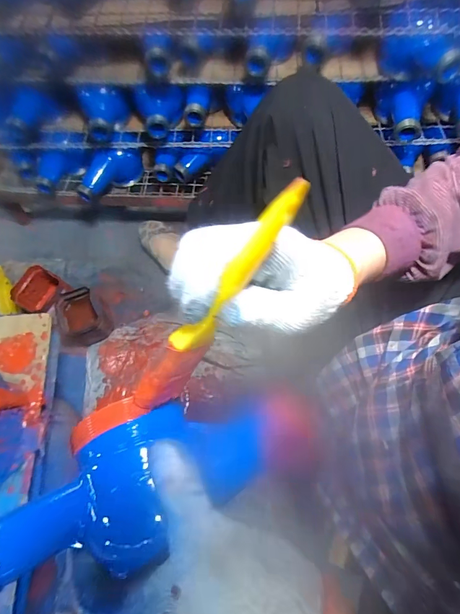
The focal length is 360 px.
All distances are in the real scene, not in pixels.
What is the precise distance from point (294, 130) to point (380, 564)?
1.423ft

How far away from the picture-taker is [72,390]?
695 millimetres

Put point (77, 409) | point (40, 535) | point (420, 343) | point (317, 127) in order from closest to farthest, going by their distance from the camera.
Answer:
point (40, 535) → point (420, 343) → point (317, 127) → point (77, 409)

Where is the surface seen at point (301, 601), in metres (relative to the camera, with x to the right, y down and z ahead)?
(0.038, 0.156, 0.196)

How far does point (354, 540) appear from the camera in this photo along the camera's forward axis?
367mm

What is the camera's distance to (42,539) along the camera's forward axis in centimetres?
21.5

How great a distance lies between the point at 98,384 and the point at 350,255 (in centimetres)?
57.2

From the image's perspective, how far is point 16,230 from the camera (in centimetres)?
85.1

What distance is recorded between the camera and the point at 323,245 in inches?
11.07

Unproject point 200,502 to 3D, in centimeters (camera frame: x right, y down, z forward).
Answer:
(-1.6, 10.6, 19.9)

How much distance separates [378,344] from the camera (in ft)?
1.29

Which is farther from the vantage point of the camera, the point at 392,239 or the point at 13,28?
the point at 13,28

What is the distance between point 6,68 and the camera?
0.54 metres

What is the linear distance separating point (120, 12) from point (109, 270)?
46.3cm

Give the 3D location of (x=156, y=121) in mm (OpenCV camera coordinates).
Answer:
(-124, -315, 592)

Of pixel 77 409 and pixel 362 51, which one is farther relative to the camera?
pixel 77 409

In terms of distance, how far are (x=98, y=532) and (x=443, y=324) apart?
0.34m

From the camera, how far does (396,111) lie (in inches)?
24.19

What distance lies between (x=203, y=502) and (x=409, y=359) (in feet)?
0.83

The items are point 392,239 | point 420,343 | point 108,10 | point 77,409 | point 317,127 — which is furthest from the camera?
point 77,409

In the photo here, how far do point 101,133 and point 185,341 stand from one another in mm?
553

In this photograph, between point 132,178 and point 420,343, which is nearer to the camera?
point 420,343

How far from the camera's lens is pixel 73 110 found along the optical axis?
64.7cm
